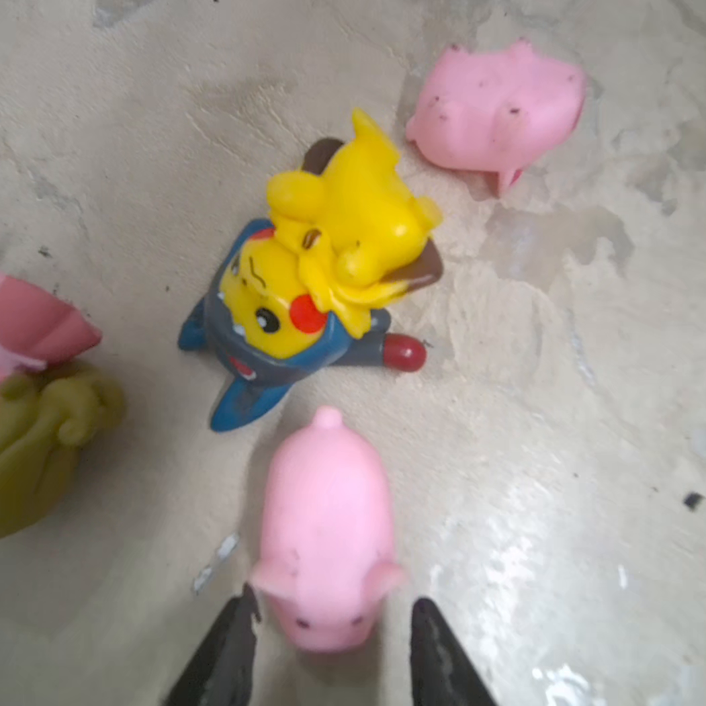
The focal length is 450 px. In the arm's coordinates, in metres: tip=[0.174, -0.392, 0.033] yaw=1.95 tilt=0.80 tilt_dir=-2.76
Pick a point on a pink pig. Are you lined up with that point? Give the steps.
Pink pig: at (326, 572)
Going straight down, the gripper lands at: (330, 627)
Offset right in the image ≈ -0.001 m
Offset up in the image ≈ 0.010 m
Image right, in the arm's axes = (cos(yaw), sin(yaw)) = (cos(1.95), sin(1.95)) = (-0.370, 0.929)
Image up, in the arm's axes = (-sin(yaw), cos(yaw)) = (-0.929, -0.370)
Move = offset right · image right + offset up · image up = -0.001 · (-0.370, 0.929) + 0.010 · (-0.929, -0.370) = (-0.009, -0.005) m
Target = tip + move = (0.174, -0.392) + (-0.009, -0.005) = (0.165, -0.397) m
Length of the move = √((-0.009)² + (-0.005)²) = 0.010 m
Lined up (within 0.02 m)? 0.010 < 0.02, so yes
